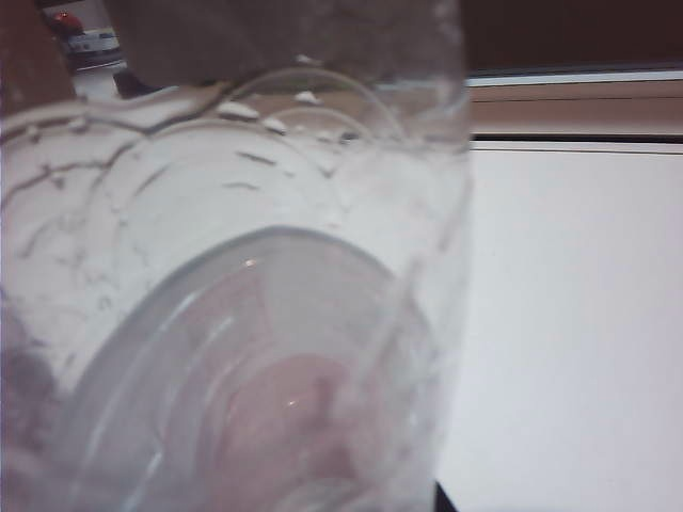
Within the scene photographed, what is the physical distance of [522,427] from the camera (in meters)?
0.196

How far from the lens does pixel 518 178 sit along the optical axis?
360mm

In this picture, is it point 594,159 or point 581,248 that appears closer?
point 581,248

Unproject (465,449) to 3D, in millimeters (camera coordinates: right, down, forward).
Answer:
(47, 77, 193)

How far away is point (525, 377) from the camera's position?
0.709 feet

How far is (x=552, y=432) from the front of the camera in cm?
19.2

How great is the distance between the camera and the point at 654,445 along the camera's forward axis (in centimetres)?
18.0

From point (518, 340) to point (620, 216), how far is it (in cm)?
12.6

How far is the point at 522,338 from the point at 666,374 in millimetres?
59

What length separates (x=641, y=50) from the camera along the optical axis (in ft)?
1.520

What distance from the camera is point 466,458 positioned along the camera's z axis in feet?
0.623

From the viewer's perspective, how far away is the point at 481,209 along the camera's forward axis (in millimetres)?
335

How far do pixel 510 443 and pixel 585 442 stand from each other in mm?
27

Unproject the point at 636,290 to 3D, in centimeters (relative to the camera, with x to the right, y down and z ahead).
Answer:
(14.6, 1.8, 24.6)

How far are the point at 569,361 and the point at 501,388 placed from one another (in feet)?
0.114

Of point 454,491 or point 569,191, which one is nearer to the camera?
point 454,491

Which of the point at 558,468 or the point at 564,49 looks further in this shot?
the point at 564,49

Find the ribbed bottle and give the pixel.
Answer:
(234, 300)
